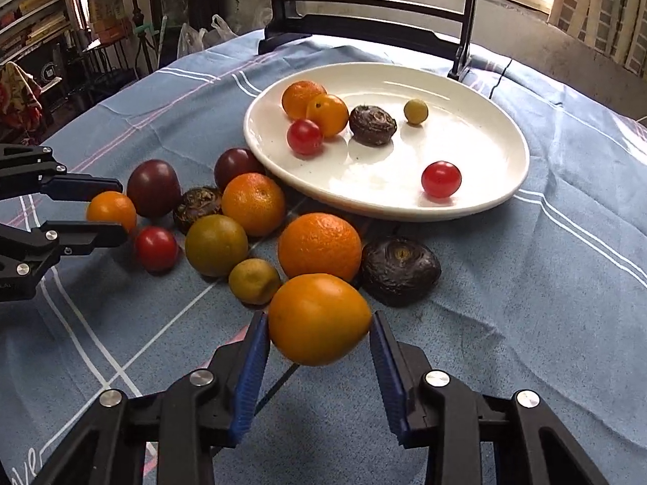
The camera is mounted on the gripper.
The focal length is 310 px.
**What width must the gripper clear to close on the dark brown wrinkled fruit at (x=399, y=269) (cm)? No need to be exact.**
5 centimeters.

**whats closer to the camera the dark brown wrinkled fruit at (x=399, y=269) or the tomato at (x=441, y=179)**
The dark brown wrinkled fruit.

**The white plate at (x=466, y=132) from the dark brown wrinkled fruit at (x=399, y=269), distance (cm)? No need to be exact.**
20 centimeters.

